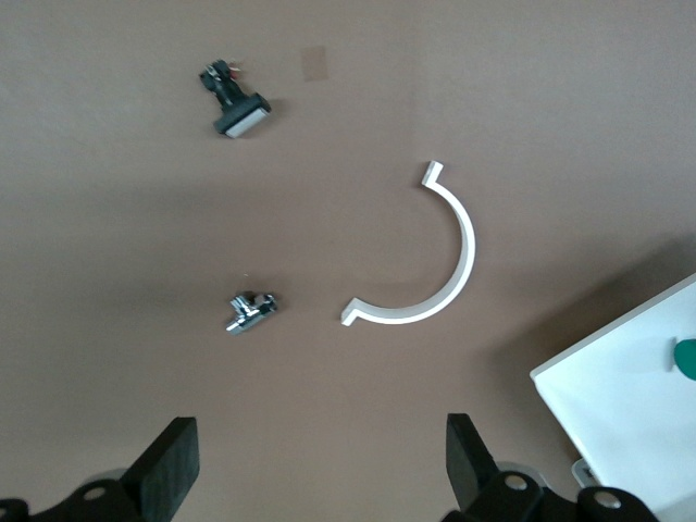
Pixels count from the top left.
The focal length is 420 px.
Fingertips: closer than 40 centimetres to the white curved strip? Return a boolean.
true
